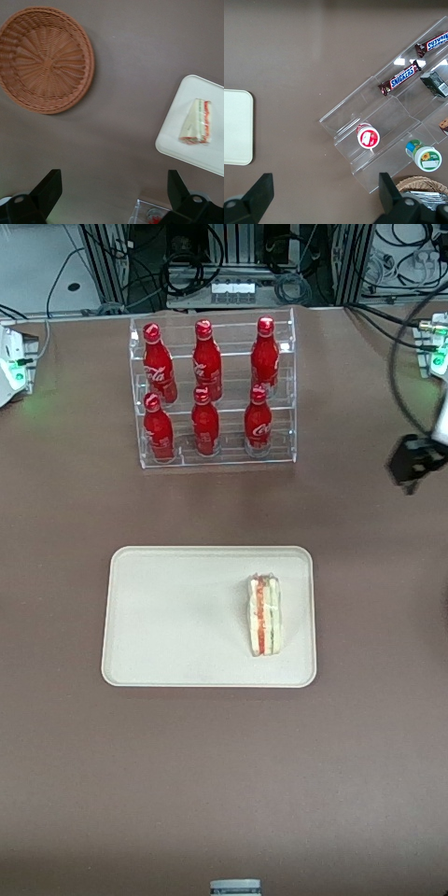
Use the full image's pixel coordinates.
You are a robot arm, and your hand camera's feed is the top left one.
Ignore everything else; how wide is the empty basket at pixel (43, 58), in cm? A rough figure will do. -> 29 centimeters or so.
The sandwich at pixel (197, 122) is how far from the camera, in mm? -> Its depth is about 501 millimeters.
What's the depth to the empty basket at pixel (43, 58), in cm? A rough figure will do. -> Estimated at 54 centimeters.
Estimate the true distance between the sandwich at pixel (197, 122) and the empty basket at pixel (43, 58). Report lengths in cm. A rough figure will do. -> I get 49 centimeters.
